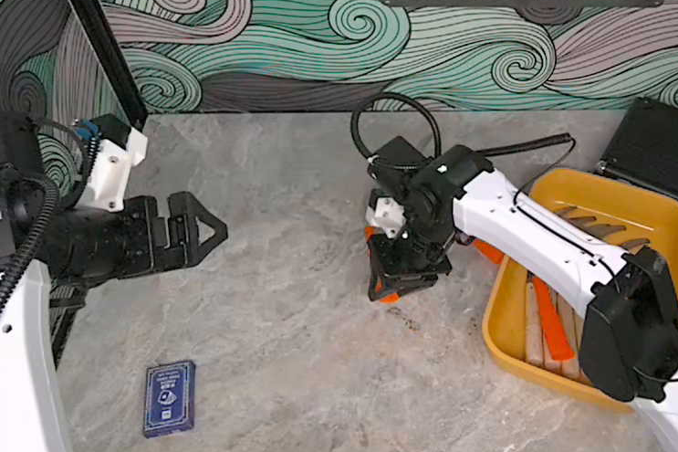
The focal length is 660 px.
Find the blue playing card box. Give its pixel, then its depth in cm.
(170, 389), 88.0 cm
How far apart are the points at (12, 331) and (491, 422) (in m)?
0.629
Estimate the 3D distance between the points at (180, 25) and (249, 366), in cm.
58.6
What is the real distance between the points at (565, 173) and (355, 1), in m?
0.440
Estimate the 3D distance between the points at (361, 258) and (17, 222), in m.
0.642
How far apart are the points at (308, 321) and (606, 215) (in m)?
0.497
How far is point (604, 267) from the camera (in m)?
0.608
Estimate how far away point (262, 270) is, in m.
1.023
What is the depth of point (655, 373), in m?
0.620
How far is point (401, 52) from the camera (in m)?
1.175
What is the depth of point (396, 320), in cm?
97.4
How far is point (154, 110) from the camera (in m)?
1.274
